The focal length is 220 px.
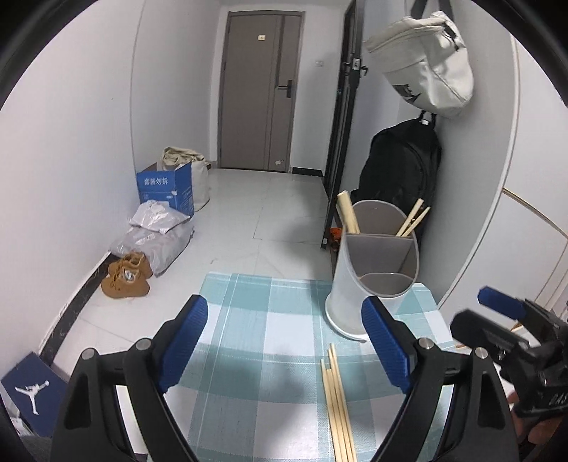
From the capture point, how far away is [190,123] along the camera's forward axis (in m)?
1.655

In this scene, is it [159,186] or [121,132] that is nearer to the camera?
[121,132]

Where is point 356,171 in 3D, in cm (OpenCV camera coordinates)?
(41.1, -39.9, 113.6)

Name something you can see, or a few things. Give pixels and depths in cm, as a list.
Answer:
- checked tablecloth (256, 320): 31.5 cm

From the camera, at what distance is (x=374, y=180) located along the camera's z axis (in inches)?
20.47

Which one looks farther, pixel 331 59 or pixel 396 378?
pixel 331 59

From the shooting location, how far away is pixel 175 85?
1.197m

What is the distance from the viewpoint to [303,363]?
0.261m

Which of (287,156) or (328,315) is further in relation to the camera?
(287,156)

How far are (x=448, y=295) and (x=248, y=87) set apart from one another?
248.1 centimetres

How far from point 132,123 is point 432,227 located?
1457mm

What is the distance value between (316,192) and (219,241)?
114.1 centimetres

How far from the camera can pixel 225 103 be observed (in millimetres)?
2020

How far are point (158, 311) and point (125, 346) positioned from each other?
0.704 feet

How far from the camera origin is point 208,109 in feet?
6.421

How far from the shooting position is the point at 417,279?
50.4 cm

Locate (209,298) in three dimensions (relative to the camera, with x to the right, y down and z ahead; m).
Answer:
(-0.121, 0.092, 0.338)

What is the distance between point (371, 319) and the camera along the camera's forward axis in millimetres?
96
